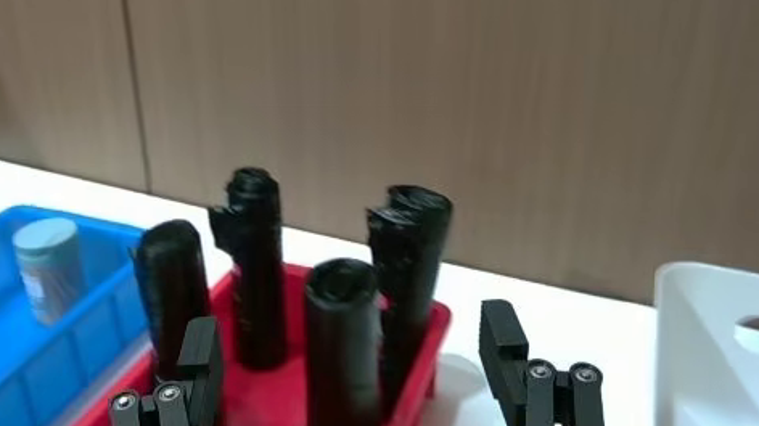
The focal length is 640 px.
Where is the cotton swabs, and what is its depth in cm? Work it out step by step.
Position in the image: (47, 266)
Opposite edges: (22, 276), (80, 266)
Apparent span = sqrt((80 - 22)^2 + (276 - 266)^2) = 59 px
Physical span: about 4.6 cm
Depth = focal length * physical span / apparent span = 640 * 4.6 / 59 = 49.9 cm
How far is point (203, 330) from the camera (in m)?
0.153
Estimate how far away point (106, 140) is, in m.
0.762
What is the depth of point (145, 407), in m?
0.136
